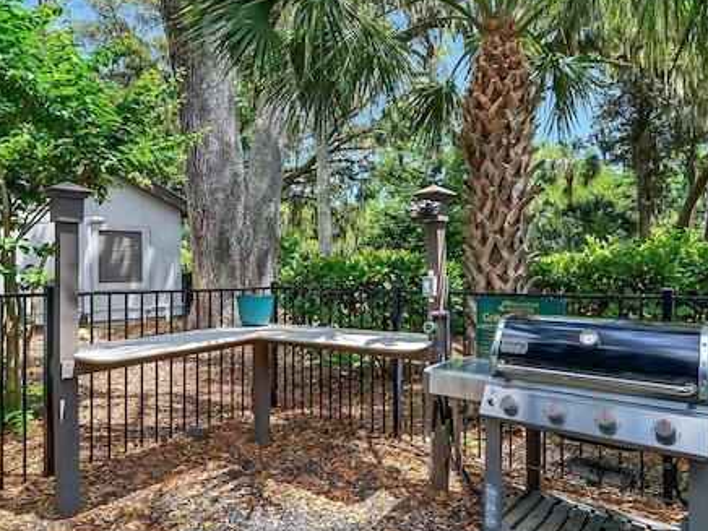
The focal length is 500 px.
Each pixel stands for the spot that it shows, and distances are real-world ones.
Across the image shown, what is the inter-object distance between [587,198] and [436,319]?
12493mm

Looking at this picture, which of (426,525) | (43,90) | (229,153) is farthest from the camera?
(229,153)

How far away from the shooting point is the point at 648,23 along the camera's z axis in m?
3.10

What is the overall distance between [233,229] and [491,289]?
15.1 feet

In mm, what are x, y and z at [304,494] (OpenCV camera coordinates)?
(-292, 1384, 3038)

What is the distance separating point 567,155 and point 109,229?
10.8 metres

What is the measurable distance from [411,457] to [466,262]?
1.56 m

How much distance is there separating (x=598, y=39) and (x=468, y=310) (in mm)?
5812

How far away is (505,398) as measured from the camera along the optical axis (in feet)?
7.44

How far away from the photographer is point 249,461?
11.7 ft

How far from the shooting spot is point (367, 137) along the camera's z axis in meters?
14.4

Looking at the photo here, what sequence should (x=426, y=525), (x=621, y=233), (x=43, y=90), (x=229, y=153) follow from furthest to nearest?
1. (x=621, y=233)
2. (x=229, y=153)
3. (x=43, y=90)
4. (x=426, y=525)

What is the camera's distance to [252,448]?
3.82 m

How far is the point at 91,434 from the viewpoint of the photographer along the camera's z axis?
13.5 ft

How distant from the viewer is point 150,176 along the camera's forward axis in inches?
184

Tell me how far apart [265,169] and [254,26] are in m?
4.97

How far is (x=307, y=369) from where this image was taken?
6.41 m

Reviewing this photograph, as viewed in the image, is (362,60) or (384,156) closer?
(362,60)

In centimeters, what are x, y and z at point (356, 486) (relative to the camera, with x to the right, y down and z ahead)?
(2, 139, 314)

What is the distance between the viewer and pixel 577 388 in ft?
7.01

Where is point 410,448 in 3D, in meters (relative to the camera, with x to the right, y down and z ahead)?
(0.44, 1.40, 3.79)

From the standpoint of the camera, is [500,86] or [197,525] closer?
[197,525]

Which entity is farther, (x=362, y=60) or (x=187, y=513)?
(x=362, y=60)
